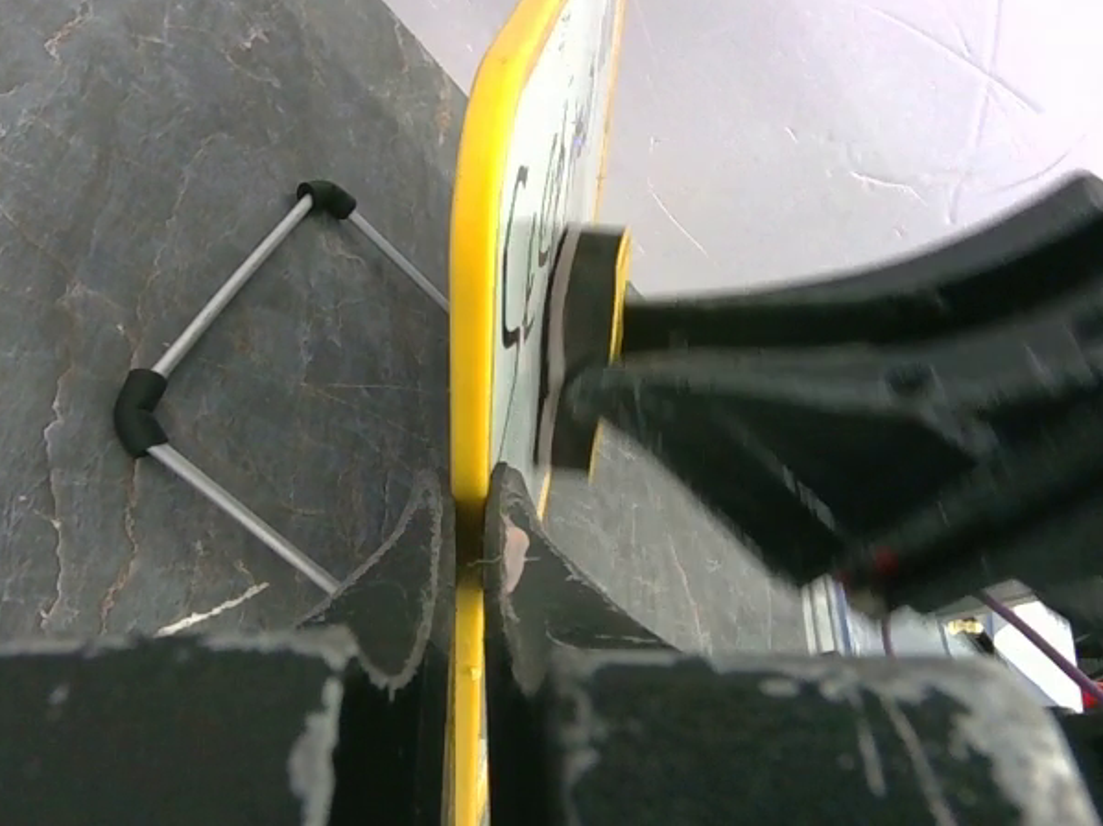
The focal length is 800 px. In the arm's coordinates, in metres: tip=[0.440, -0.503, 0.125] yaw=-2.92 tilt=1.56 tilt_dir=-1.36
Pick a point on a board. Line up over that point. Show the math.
Board: pixel (511, 212)
Spot straight below the gripper: (188, 642)
Gap right in the image ≈ -0.034 m (measured in the arm's xy plane; from this camera angle, the point appears right of the landing spot)
Gap up in the image ≈ 0.011 m
Image right, in the arm's axes = (cos(yaw), sin(yaw)) = (cos(-2.92), sin(-2.92)) = (-0.976, -0.220)
Image up, in the arm's axes = (-sin(yaw), cos(yaw)) = (0.220, -0.976)
Move = gap right · image right + gap up · image up = -0.034 · (-0.976, -0.220) + 0.011 · (0.220, -0.976) = (0.036, -0.003) m
New position = tip + move = (0.440, -0.503) + (0.036, -0.003) = (0.476, -0.506) m
Distance to move = √(0.036² + (-0.003)²) = 0.036 m
Lined up to begin with (within 0.02 m)? 0.036 ≥ 0.02, so no
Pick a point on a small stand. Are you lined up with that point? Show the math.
Small stand: pixel (141, 434)
Spot straight below the gripper: (188, 642)
Gap right in the image ≈ -0.030 m
Gap up in the image ≈ 0.049 m
Image right, in the arm's axes = (cos(yaw), sin(yaw)) = (cos(-2.92), sin(-2.92)) = (-0.976, -0.220)
Image up, in the arm's axes = (-sin(yaw), cos(yaw)) = (0.220, -0.976)
Move = gap right · image right + gap up · image up = -0.030 · (-0.976, -0.220) + 0.049 · (0.220, -0.976) = (0.040, -0.041) m
New position = tip + move = (0.440, -0.503) + (0.040, -0.041) = (0.480, -0.544) m
Distance to move = √(0.040² + (-0.041)²) = 0.057 m
Lined up (within 0.02 m)? 0.057 ≥ 0.02, so no
